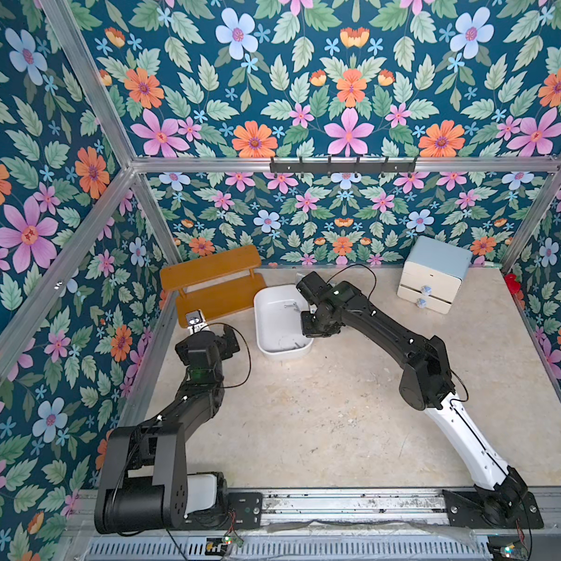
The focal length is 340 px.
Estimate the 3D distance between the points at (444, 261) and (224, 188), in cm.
69.3
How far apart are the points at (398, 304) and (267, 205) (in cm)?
52.4
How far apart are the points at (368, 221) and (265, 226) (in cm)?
33.8
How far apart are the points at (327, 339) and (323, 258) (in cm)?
33.4
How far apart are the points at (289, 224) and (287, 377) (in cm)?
49.5
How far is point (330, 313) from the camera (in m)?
0.738
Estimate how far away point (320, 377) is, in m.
0.958
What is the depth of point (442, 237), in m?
1.175
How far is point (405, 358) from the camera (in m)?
0.632
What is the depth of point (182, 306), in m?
1.123
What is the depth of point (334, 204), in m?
1.077
